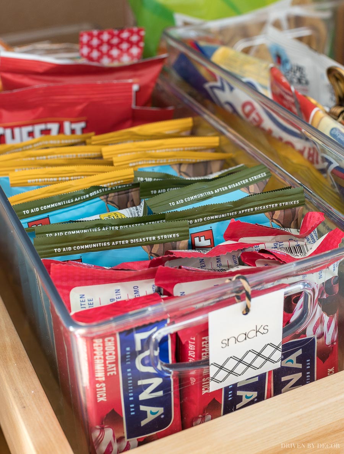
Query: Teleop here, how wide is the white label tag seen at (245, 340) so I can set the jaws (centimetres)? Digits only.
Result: 6
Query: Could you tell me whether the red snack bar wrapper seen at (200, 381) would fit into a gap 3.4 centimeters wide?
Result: nope
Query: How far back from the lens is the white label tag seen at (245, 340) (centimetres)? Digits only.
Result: 54
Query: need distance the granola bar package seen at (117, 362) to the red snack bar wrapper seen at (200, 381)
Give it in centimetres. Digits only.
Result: 7
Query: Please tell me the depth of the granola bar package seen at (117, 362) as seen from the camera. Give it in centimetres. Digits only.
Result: 52
